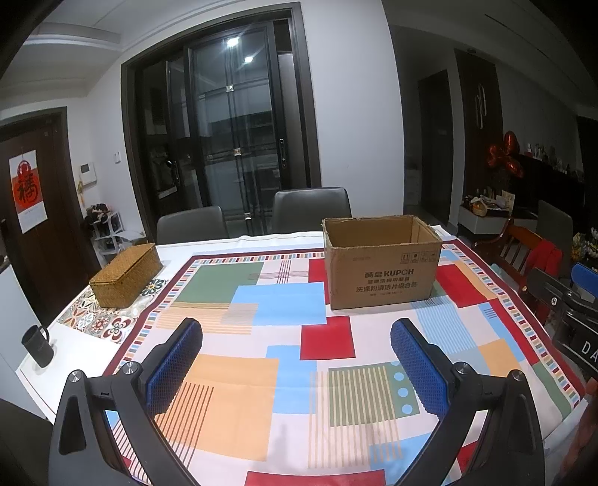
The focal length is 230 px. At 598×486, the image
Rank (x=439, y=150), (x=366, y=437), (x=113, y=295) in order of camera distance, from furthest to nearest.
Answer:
1. (x=439, y=150)
2. (x=113, y=295)
3. (x=366, y=437)

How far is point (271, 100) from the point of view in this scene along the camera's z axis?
1.313 metres

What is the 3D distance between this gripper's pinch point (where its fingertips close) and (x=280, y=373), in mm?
266

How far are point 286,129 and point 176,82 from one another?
3.437ft

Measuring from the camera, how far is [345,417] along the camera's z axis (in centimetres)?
25.9

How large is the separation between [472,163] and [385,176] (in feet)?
4.984

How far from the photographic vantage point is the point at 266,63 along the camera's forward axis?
3.904ft

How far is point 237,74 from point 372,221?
152.9 centimetres

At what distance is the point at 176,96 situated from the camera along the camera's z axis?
1.334m

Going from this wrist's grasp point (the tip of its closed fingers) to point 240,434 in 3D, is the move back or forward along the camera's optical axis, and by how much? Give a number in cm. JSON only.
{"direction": "forward", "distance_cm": 11.2}

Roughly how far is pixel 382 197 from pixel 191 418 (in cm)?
158.1

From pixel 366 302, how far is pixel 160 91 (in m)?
2.176

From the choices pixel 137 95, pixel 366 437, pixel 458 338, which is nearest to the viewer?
pixel 366 437

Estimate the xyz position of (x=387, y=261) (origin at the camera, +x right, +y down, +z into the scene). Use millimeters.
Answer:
(169, 14, 404)

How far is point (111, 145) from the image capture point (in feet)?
4.506

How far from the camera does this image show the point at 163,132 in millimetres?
1714

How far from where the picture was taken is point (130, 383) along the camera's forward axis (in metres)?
0.055

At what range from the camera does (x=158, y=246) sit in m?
0.939

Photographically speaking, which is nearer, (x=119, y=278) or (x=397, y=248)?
(x=397, y=248)

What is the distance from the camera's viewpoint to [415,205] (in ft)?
11.017

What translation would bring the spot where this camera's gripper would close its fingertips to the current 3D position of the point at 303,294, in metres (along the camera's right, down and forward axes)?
(0.018, 0.059, 0.401)

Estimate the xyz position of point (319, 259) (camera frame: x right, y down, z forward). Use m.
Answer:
(0.069, 0.017, 0.675)

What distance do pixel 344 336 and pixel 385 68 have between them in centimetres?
159.6

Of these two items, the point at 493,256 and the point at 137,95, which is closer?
the point at 493,256

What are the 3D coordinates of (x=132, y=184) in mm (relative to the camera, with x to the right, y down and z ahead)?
(-1413, -595, 1546)

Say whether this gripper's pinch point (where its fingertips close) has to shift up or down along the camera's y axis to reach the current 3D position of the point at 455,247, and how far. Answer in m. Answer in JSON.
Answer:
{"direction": "up", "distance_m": 0.057}

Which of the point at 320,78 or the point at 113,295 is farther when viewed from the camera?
the point at 320,78
